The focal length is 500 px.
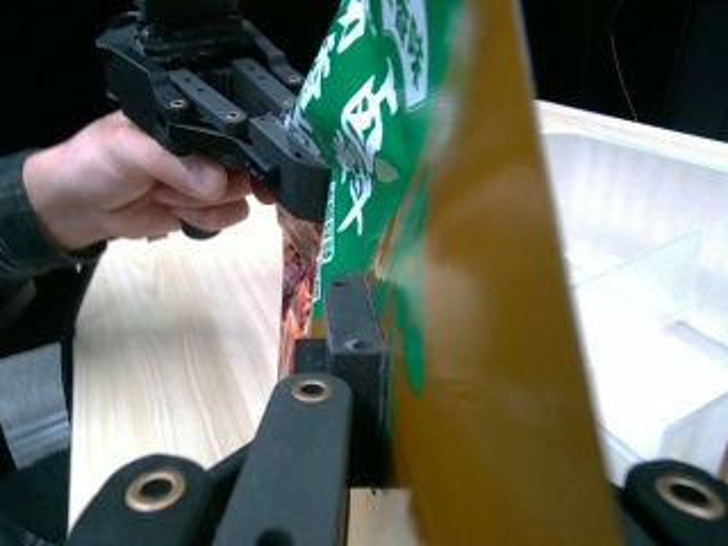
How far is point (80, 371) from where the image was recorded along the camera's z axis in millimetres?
339

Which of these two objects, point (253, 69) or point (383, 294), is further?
point (253, 69)

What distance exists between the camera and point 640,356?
0.290 m

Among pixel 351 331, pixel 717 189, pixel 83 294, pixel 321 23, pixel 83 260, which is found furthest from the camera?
pixel 321 23

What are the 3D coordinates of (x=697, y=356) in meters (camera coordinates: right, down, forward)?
(0.180, 0.045, 0.285)

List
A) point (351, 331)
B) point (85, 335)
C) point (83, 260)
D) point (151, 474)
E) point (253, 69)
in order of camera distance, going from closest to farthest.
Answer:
point (151, 474), point (351, 331), point (253, 69), point (83, 260), point (85, 335)

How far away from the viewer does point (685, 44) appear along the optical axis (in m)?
1.204

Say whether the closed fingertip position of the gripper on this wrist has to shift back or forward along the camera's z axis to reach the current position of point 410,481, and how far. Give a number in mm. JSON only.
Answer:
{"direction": "back", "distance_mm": 38}

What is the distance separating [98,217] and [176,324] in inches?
4.70

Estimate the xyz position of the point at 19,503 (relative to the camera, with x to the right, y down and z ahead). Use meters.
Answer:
(-0.234, 0.157, 0.313)

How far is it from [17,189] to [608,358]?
1.174ft

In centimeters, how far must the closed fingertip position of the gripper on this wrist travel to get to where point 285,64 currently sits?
15.1

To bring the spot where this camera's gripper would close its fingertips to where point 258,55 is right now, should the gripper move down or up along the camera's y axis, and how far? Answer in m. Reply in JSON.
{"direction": "up", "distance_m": 0.107}

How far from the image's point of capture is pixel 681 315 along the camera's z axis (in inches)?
12.02

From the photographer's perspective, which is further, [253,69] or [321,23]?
[321,23]

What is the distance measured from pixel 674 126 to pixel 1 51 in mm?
1464

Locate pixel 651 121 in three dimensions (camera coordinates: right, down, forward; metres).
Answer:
(0.729, -0.386, 1.327)

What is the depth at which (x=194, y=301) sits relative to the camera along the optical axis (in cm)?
39.6

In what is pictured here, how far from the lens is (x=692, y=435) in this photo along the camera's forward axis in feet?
0.625

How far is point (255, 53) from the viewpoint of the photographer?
22.4 centimetres

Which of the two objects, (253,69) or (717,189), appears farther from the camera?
(717,189)

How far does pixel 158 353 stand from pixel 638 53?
4.488 ft

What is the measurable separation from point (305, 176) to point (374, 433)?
99 millimetres

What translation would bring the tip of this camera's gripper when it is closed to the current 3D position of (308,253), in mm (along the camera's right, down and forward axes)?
(-19, -14, 70)

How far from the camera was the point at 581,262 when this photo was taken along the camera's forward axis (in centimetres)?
36.1

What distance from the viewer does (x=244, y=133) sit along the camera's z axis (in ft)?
0.591

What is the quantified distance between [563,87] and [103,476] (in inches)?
57.48
